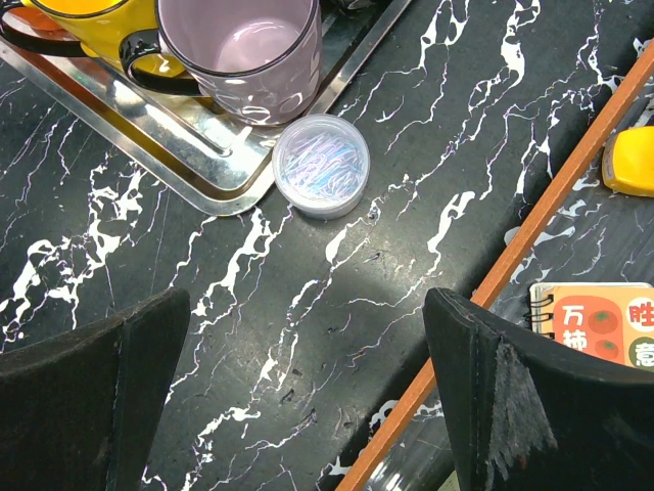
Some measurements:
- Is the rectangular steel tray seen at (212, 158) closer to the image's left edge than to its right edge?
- Yes.
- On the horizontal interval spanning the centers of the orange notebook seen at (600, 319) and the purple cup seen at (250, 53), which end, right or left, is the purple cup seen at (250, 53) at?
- Left.
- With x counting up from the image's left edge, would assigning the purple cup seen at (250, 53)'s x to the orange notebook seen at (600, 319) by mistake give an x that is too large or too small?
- Too small.
